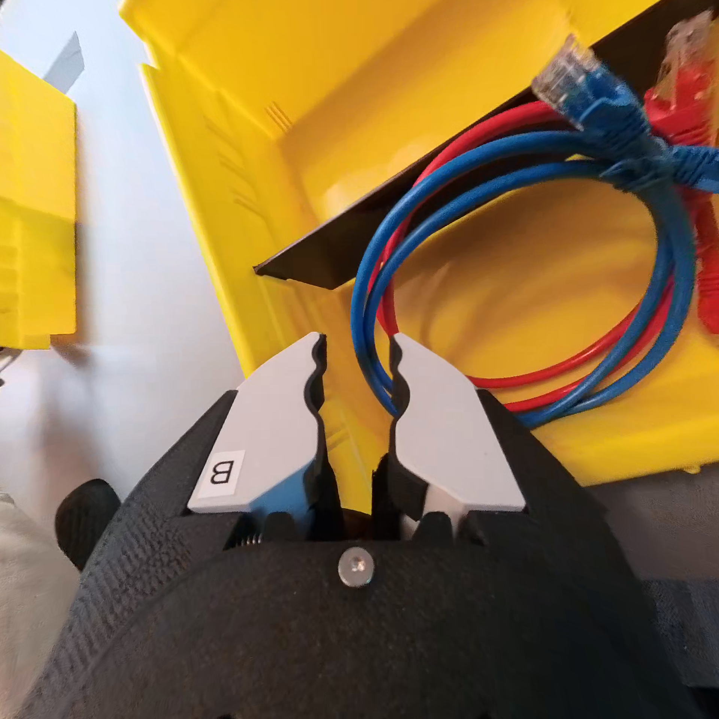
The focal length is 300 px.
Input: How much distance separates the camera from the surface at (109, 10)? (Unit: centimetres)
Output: Roughly 31.1cm.
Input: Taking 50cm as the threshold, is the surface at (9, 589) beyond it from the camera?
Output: Nope.
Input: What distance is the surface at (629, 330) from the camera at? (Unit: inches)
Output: Its depth is about 5.6in.
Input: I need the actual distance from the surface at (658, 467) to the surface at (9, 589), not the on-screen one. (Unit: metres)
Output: Looks like 0.471m.
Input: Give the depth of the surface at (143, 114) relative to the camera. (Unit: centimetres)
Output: 30.1cm or so.
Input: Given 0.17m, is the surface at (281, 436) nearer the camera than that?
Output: Yep.
